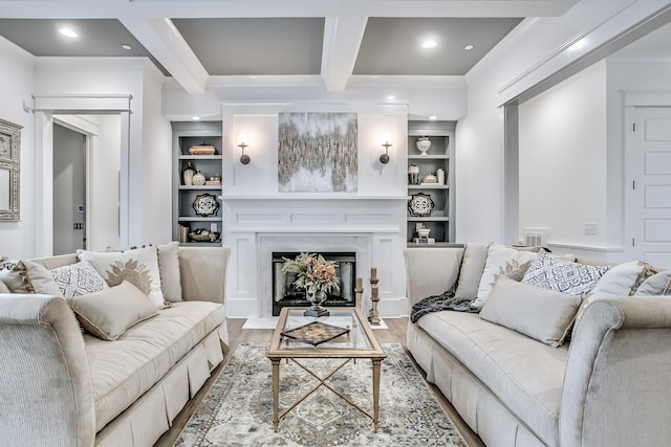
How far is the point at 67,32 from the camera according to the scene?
3480 mm

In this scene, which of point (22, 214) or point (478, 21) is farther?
point (22, 214)

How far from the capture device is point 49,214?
4.14 m

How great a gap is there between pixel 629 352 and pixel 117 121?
6.39 meters

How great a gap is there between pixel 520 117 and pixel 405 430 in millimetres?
4500

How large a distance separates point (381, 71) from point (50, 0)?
304cm

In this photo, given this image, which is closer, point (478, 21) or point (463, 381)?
point (463, 381)

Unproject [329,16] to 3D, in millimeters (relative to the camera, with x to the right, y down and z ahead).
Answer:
(-41, -1482, 2779)

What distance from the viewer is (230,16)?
110 inches

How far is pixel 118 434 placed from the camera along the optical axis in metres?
1.56

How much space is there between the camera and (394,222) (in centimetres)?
459

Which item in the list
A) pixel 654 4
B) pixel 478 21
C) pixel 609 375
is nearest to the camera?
pixel 609 375

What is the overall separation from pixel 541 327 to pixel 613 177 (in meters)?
2.53

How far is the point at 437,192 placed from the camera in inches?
207

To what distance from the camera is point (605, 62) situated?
371 centimetres

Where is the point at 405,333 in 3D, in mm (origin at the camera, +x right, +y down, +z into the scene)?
(693, 1095, 3873)

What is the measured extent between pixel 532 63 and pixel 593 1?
729 millimetres

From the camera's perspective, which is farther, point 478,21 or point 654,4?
point 478,21

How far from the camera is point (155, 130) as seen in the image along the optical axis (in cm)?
447

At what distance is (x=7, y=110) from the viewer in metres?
3.73

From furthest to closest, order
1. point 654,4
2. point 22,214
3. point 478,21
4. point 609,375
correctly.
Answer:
point 22,214
point 478,21
point 654,4
point 609,375

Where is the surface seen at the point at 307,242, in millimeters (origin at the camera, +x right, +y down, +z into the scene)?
(-324, 220, 4547)

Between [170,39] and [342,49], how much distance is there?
57.9 inches
